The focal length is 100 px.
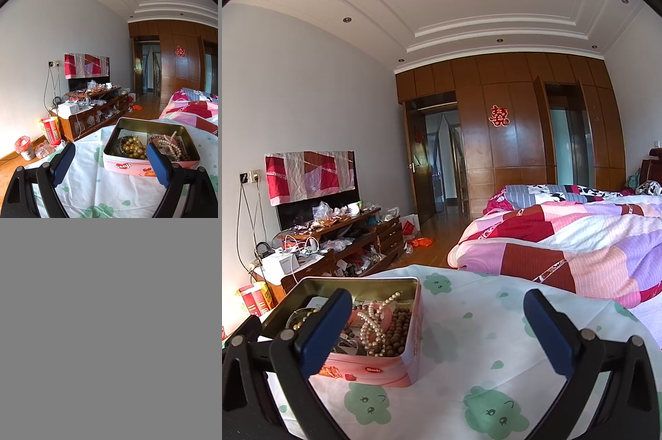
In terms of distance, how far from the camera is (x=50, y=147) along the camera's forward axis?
936 mm

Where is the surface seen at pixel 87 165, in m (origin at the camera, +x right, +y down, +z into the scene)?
(-0.045, 0.116, 0.187)

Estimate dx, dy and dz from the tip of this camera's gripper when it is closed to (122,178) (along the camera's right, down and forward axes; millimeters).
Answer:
(24, 85, 31)

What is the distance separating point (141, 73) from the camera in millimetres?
3424

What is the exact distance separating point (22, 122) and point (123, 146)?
4.303 ft

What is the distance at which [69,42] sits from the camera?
49.31 inches

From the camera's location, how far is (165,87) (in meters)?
2.644

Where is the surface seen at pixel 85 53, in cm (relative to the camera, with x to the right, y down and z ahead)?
(-39.8, -94.8, 153.7)

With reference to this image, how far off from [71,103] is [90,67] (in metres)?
0.729

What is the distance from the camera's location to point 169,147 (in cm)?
19.0

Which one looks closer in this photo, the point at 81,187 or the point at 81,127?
the point at 81,187

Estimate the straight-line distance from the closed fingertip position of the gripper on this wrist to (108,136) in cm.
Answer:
16.1

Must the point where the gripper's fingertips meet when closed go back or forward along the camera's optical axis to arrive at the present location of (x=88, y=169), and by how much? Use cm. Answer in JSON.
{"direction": "forward", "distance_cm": 5.0}

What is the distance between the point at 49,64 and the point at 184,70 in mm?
3025

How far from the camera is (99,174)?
168 mm

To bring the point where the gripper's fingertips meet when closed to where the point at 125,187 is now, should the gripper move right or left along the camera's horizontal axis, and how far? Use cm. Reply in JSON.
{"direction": "right", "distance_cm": 2.8}

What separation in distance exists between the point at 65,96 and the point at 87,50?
2.911ft

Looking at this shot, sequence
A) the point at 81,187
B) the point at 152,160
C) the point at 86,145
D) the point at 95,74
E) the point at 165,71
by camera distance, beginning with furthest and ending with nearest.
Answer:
the point at 165,71, the point at 95,74, the point at 86,145, the point at 81,187, the point at 152,160

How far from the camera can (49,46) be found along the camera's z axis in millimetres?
1026

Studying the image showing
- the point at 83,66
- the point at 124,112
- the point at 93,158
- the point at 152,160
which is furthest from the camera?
the point at 124,112

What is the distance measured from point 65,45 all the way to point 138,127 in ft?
5.077

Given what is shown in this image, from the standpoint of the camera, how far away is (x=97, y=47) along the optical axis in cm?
172.5

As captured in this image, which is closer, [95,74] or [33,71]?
[33,71]

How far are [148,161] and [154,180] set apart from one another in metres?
0.053

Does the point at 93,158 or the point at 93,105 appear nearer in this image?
the point at 93,158

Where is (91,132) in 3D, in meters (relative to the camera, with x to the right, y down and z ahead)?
(-0.228, 0.310, 1.315)

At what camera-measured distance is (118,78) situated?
7.847ft
